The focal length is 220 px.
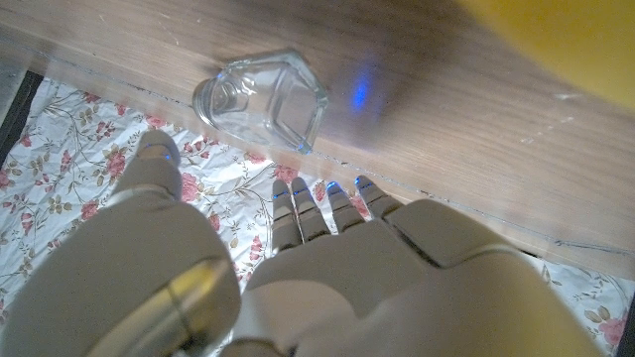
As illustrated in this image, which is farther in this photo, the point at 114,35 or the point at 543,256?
the point at 543,256

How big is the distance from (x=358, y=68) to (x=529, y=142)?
93mm

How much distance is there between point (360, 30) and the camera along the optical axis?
8.4cm

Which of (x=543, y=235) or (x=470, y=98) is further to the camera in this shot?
(x=543, y=235)

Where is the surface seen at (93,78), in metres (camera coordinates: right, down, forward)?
(-0.362, -0.160, 0.368)

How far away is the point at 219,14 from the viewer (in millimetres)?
104

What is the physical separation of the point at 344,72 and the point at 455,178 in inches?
5.93

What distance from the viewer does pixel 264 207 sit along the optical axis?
55.1 cm

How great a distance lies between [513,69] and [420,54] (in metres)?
0.03

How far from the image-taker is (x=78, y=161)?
1.926 feet

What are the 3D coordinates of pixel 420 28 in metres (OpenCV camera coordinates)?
(0.036, -0.048, 0.074)

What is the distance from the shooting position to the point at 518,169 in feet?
0.47

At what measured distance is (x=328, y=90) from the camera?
132 millimetres

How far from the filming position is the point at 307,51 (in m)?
0.11

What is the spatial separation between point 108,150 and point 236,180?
0.35 m

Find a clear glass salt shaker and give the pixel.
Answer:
(263, 99)

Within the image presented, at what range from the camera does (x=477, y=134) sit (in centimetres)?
12.1

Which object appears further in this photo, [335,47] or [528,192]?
[528,192]
